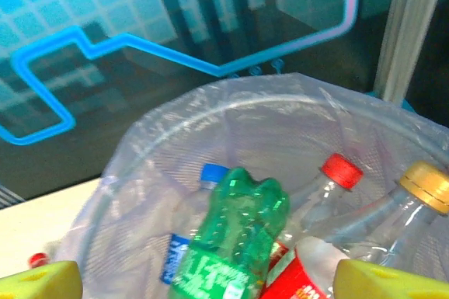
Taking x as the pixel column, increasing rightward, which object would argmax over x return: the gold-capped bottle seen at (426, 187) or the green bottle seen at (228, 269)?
the gold-capped bottle

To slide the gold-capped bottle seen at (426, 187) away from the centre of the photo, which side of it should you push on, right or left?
left

